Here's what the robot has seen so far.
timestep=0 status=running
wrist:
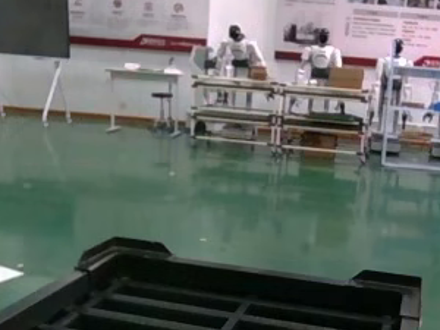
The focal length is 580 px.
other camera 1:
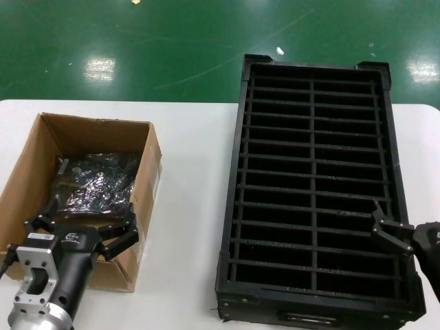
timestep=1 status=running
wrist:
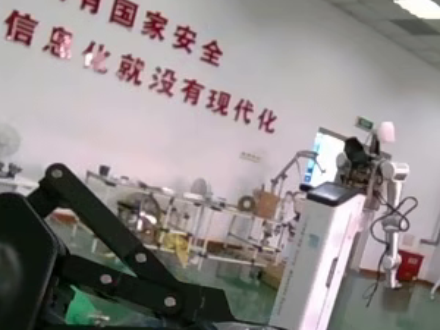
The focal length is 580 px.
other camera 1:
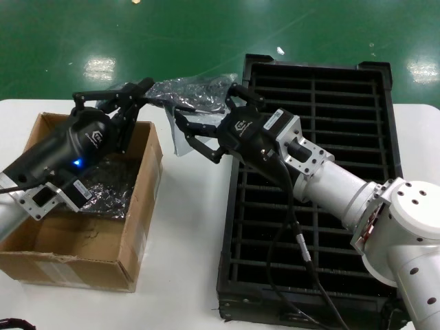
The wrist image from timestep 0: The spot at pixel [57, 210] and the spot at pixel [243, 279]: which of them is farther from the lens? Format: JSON {"answer": "spot at pixel [57, 210]"}
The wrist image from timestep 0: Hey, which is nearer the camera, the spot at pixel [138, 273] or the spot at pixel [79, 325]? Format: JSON {"answer": "spot at pixel [79, 325]"}
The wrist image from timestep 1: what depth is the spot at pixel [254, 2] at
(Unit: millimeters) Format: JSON {"answer_mm": 6473}
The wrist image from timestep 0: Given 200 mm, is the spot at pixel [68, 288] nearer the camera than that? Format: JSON {"answer": false}
